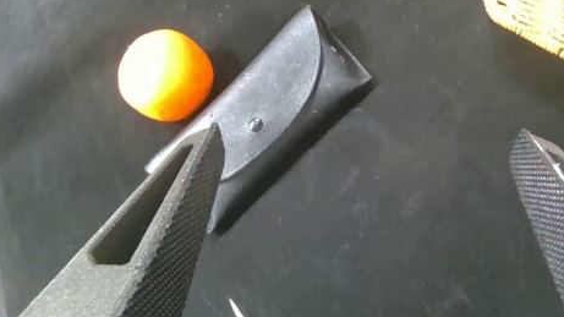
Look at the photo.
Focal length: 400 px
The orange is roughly 7.3 cm across.
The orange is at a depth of 30.9 cm.
